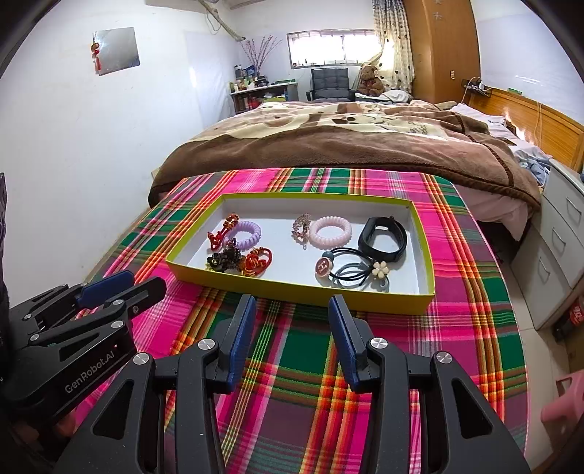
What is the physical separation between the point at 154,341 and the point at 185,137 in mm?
2019

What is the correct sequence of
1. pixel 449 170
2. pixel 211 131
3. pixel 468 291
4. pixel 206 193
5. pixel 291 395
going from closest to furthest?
pixel 291 395 < pixel 468 291 < pixel 206 193 < pixel 449 170 < pixel 211 131

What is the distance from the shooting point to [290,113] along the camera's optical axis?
1.164 meters

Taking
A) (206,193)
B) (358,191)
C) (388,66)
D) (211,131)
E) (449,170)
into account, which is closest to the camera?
(358,191)

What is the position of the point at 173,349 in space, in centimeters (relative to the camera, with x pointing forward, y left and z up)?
(18.1, 11.4, -10.2)

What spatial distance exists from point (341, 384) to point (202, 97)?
8.101 ft

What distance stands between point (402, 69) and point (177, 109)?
97.93 inches

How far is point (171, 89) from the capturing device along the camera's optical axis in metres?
1.385

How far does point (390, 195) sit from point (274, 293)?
0.814 feet

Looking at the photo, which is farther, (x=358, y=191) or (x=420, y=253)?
(x=358, y=191)

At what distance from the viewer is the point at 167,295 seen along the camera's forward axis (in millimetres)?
235

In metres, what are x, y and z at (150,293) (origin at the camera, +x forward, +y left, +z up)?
(0.132, 0.096, -0.034)

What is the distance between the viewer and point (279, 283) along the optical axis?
19.0cm

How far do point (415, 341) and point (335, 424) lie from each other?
0.096 metres

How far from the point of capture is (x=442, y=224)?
26.2 cm

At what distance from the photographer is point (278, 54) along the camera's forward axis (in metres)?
2.109

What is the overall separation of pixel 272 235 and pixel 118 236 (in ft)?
4.859

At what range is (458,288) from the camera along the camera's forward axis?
18.5 centimetres

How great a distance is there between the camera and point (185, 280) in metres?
0.243

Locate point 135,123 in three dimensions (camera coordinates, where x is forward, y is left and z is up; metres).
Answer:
(1.163, 1.121, 0.880)

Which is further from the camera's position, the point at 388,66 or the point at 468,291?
the point at 388,66

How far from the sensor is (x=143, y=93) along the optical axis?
1.126 m

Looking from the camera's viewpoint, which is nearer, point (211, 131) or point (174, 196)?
point (174, 196)
